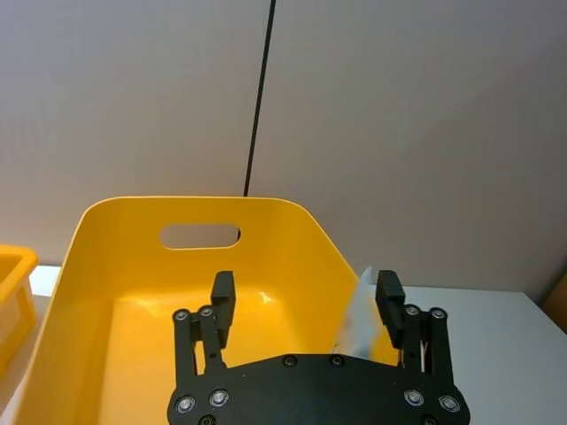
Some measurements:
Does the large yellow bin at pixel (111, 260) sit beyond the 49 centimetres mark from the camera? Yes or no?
no
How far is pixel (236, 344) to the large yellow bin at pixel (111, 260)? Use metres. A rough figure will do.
My estimate is 0.15 metres.
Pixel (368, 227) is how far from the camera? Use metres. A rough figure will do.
Pixel (368, 227) sits about 0.41 metres away.
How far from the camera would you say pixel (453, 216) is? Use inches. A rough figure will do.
Pixel (453, 216) sits about 16 inches away.
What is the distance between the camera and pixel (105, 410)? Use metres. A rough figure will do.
It's about 0.26 metres away.
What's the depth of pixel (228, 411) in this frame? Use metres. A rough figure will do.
It's about 0.11 metres away.
